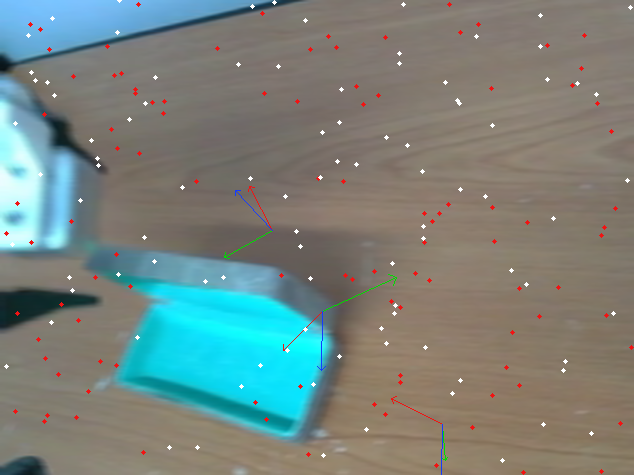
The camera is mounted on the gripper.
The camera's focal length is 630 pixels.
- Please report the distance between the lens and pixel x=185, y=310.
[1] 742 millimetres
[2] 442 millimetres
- [2]
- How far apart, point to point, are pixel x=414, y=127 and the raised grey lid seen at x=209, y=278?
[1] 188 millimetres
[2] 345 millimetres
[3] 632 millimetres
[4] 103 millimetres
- [1]
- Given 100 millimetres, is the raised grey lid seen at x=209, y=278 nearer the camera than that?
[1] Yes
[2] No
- [2]
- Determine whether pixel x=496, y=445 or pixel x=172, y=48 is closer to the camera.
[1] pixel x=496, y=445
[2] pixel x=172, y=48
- [1]
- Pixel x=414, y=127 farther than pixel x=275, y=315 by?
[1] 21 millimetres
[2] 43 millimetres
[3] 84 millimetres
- [3]
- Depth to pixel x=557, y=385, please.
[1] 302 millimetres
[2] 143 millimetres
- [1]
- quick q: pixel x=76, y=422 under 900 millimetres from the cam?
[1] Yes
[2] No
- [1]
